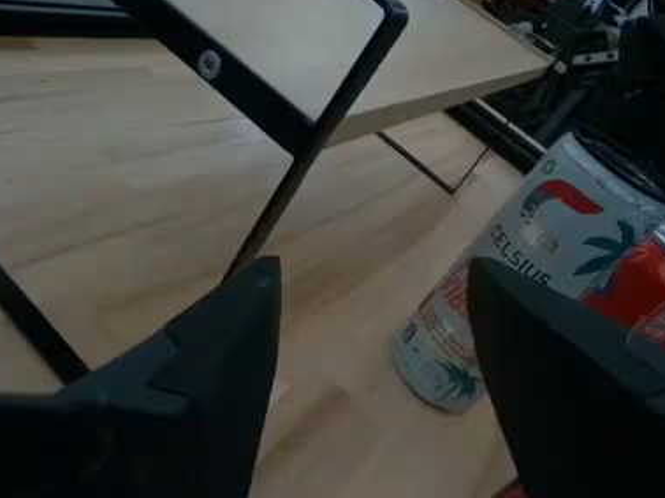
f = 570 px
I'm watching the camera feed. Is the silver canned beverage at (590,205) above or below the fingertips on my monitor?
Above.
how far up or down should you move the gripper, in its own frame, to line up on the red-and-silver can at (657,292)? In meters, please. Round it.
Down by 0.11 m.
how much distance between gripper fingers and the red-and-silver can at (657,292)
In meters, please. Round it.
0.27 m.
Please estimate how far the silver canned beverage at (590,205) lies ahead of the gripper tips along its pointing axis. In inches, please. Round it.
5 in.
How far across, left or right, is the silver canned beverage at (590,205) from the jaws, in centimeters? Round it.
Right by 10 cm.
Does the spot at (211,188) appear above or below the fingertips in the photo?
Above.
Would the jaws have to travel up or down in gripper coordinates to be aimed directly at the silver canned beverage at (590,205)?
Down.
